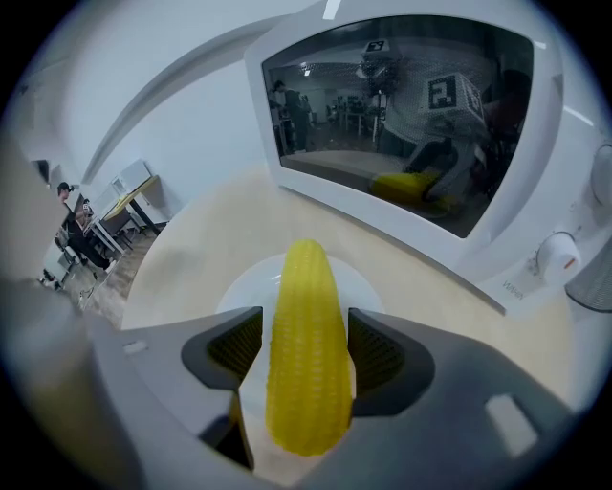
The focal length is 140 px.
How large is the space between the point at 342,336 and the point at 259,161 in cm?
55.0

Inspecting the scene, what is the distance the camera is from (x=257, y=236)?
0.203 metres

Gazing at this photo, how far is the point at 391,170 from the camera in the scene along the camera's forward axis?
120mm

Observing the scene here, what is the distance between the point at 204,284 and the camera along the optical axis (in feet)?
0.509

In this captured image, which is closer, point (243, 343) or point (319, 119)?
point (243, 343)

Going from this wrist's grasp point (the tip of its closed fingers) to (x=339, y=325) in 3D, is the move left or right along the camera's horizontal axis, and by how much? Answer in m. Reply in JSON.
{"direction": "right", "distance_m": 0.027}

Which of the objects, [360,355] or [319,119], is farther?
[319,119]

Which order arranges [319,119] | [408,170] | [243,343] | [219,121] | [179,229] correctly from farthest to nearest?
[219,121] > [179,229] > [319,119] > [408,170] > [243,343]

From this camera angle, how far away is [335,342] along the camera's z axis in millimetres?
71

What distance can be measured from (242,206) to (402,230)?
0.884 feet

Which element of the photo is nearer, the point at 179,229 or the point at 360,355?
the point at 360,355

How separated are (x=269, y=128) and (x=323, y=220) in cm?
17.5

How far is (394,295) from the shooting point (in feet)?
0.416

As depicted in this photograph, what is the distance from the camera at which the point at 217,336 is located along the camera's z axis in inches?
1.95

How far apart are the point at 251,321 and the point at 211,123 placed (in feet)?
3.591

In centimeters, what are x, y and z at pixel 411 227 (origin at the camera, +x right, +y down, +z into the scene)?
(11.0, -1.3, 13.2)

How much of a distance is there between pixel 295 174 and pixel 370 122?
0.466 feet

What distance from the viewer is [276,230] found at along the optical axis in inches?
8.20

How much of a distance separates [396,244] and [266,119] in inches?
10.56

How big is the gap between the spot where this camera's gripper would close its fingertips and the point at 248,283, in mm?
67

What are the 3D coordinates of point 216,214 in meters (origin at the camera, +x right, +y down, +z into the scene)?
(-0.180, -0.050, 0.259)

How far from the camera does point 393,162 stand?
4.49 inches

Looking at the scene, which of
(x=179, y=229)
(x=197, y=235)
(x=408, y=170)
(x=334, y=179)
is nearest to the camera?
(x=408, y=170)

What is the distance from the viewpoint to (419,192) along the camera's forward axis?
111mm

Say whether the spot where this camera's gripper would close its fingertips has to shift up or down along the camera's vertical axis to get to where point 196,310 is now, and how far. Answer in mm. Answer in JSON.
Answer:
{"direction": "down", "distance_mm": 28}

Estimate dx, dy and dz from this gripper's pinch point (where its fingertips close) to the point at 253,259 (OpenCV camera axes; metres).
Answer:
(-0.060, -0.028, 0.069)

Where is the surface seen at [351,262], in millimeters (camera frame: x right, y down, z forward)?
(51, 26, 160)
